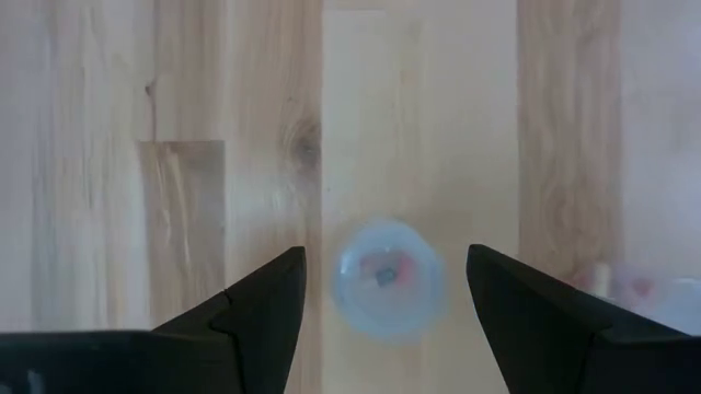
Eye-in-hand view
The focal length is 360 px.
how far to the bottle at x=388, y=277 from gripper tips in each direction
(1) right 0.5 cm, down 3.0 cm, forward 4.0 cm
(2) right 0.5 cm, up 3.0 cm, forward 4.0 cm
1
